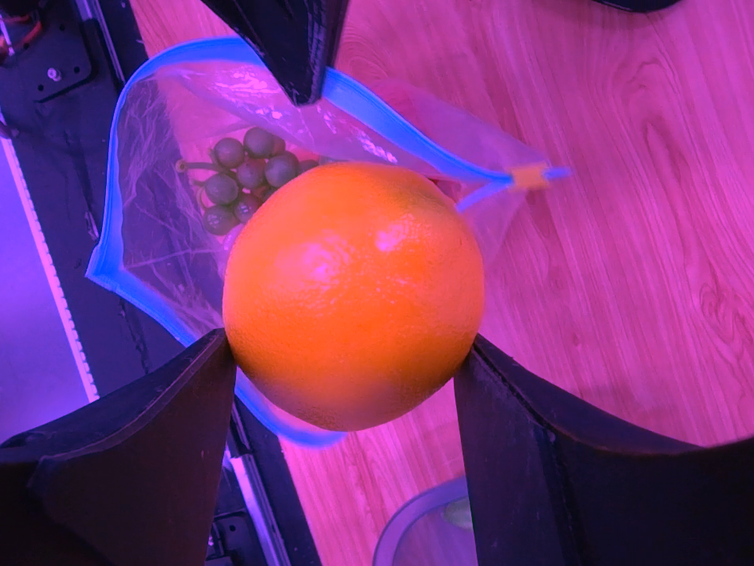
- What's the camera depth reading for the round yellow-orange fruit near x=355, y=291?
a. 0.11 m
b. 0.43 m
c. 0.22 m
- a
